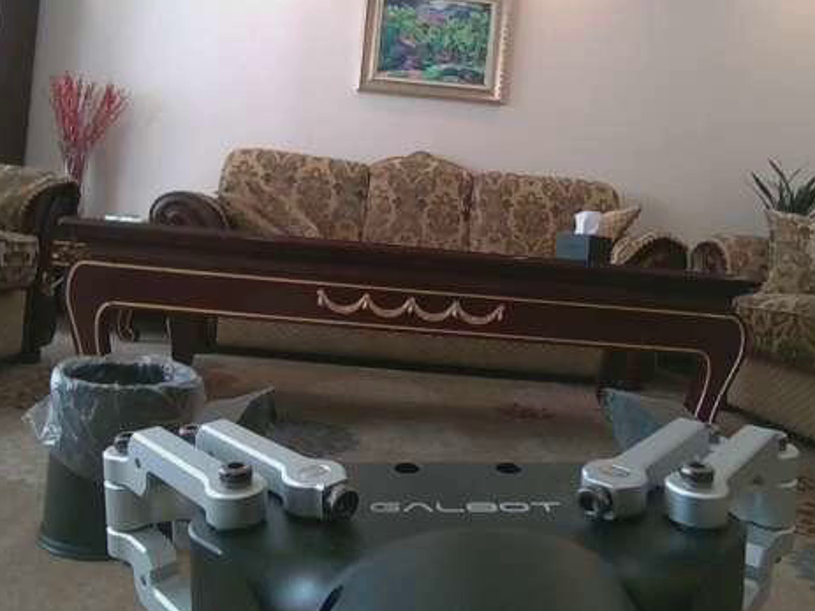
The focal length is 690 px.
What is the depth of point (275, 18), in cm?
376.7
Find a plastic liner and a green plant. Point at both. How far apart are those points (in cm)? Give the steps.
Plastic liner: at (104, 397), depth: about 100.5 cm
Green plant: at (785, 194), depth: about 368.9 cm
Offset across the image: about 253.1 cm
Depth offset = 368.9 - 100.5 = 268.4 cm
Distance = sqrt(offset across the image^2 + depth offset^2) = sqrt(253.1^2 + 268.4^2) = 368.9 cm
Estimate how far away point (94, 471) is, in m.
1.012
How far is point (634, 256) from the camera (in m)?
2.798
